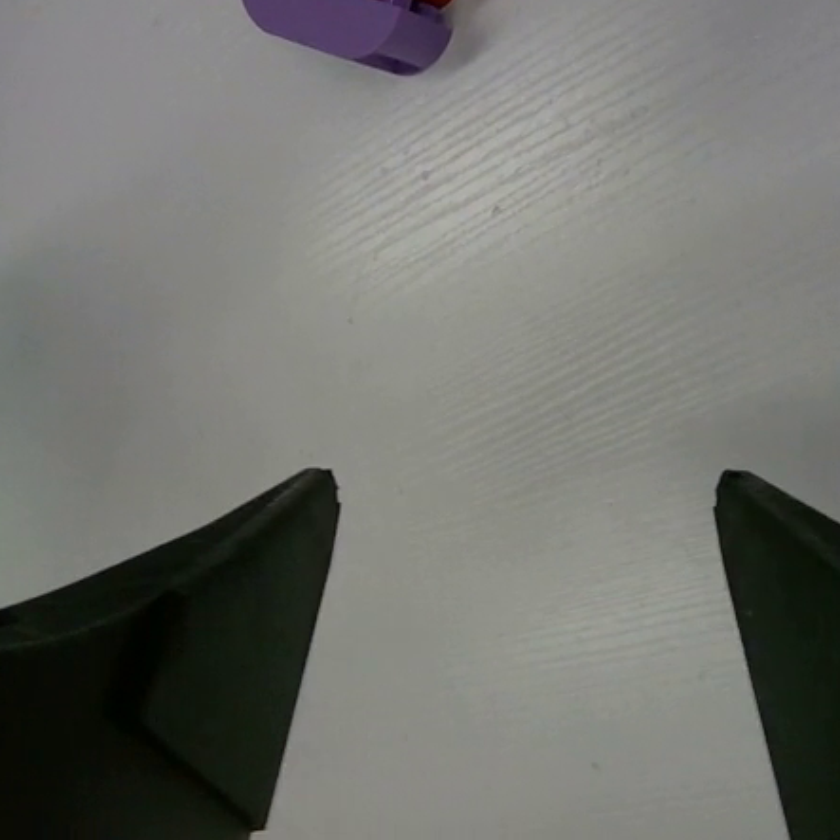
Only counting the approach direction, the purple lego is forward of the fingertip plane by 5.5 inches.
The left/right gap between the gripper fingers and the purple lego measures 1.5 inches to the left.
